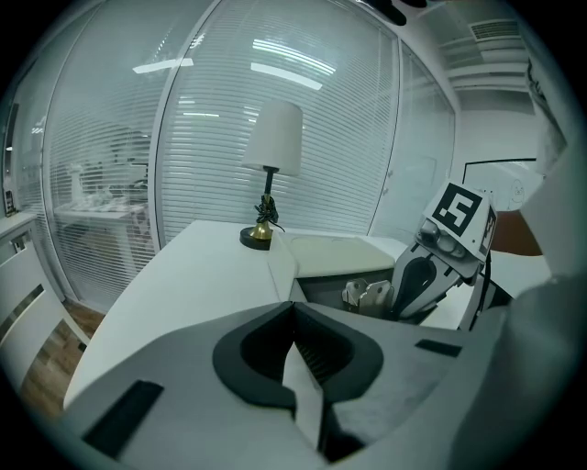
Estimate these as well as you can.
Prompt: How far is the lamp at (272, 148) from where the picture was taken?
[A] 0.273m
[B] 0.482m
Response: A

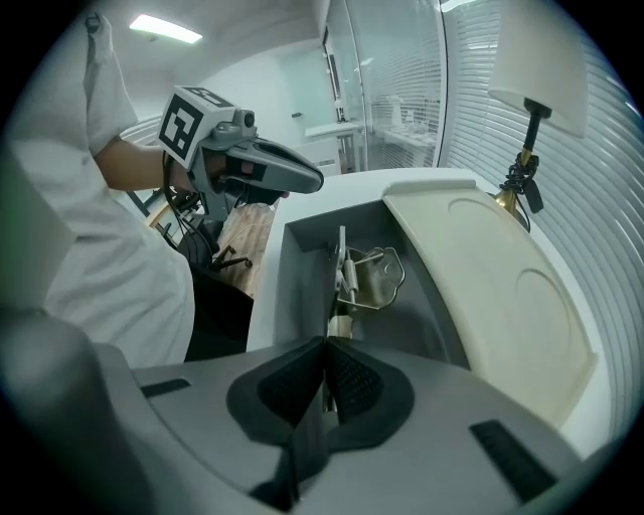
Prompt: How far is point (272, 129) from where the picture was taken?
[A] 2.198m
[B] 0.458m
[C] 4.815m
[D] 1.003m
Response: A

